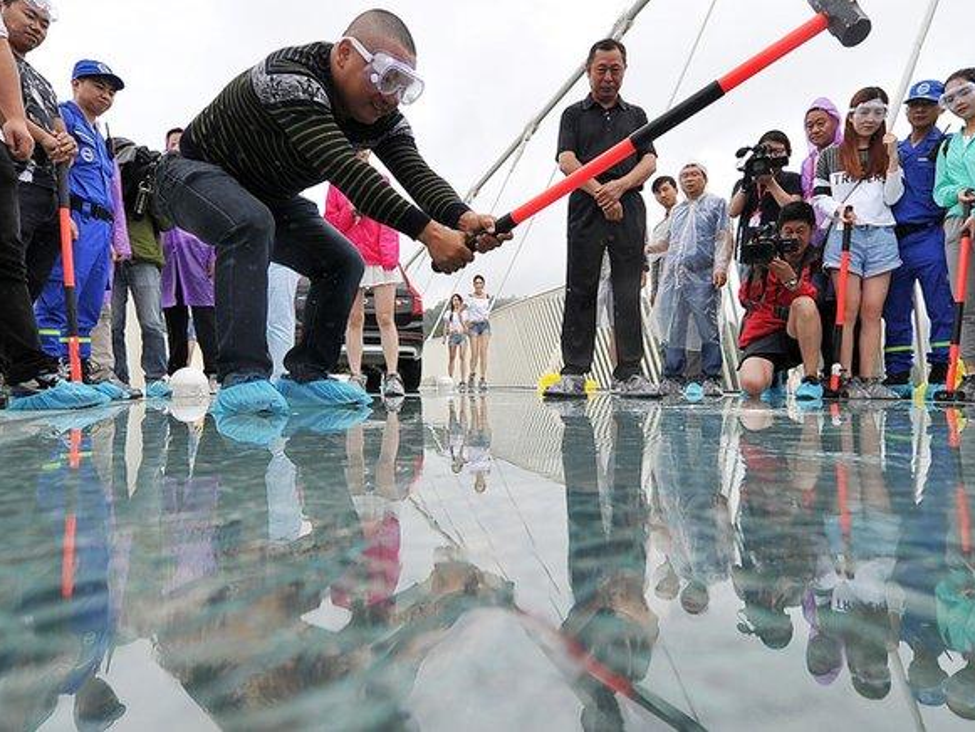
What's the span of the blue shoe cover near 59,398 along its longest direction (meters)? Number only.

0.35

